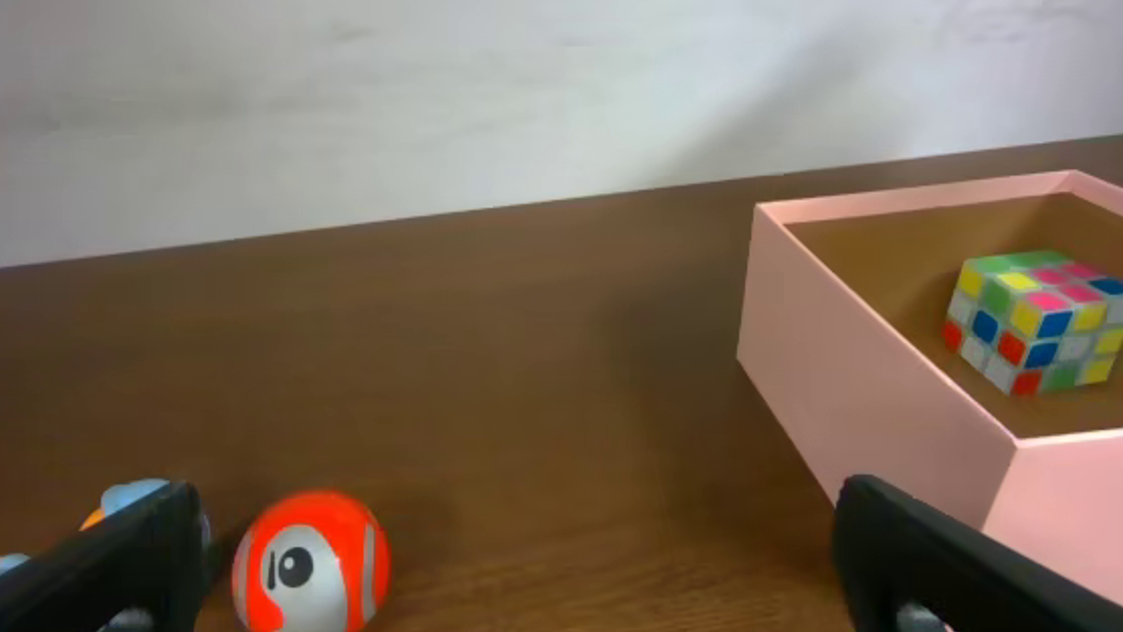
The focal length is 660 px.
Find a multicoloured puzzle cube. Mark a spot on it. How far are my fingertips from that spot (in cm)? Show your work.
Where the fingertips would meet: pixel (522, 514), depth ≈ 9.5 cm
Multicoloured puzzle cube: pixel (1039, 311), depth ≈ 31.8 cm
Forward = object depth - fingertip depth = 31.8 - 9.5 = 22.3 cm
Right of the fingertips ≈ 25.1 cm
Down from the fingertips ≈ -1.9 cm
Straight-line distance = sqrt(forward^2 + right^2 + down^2) = sqrt(22.3^2 + 25.1^2 + (-1.9)^2) = 33.6 cm
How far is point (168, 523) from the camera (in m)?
0.085
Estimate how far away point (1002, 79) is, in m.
0.653
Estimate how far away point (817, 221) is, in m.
0.344
